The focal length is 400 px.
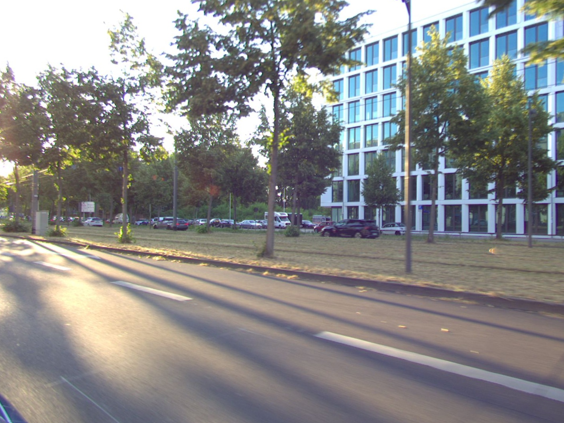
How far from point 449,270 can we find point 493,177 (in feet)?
71.6

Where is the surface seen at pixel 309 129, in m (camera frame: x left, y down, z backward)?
(-1.82, -5.20, -25.88)

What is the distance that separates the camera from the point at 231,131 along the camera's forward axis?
33.7 metres

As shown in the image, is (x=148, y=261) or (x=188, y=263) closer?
(x=188, y=263)

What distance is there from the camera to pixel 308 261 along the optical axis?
1147 cm

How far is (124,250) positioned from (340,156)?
15191 millimetres

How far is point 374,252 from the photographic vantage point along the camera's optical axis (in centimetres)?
1562

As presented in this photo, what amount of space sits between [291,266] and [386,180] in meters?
25.6

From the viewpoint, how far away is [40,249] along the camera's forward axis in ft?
62.7

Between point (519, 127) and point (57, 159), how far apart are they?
28613mm

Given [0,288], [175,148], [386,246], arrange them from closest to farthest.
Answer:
[0,288]
[386,246]
[175,148]

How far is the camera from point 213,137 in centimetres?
3336

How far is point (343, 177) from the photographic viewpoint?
52.7m

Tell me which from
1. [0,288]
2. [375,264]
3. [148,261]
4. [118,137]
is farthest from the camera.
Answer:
[118,137]

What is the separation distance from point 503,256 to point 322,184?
991 inches

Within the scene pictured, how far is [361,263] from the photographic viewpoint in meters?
11.2

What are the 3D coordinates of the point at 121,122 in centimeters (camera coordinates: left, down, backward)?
(733, -397, -1898)

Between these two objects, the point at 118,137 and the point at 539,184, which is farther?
the point at 539,184

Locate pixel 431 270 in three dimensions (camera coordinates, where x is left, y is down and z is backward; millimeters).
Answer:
(-3617, 1382, -9332)

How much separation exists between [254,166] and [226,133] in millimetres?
15323

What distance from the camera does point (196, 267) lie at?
11.5 m

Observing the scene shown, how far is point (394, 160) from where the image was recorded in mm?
47007

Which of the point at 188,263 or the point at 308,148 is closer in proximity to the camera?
the point at 188,263
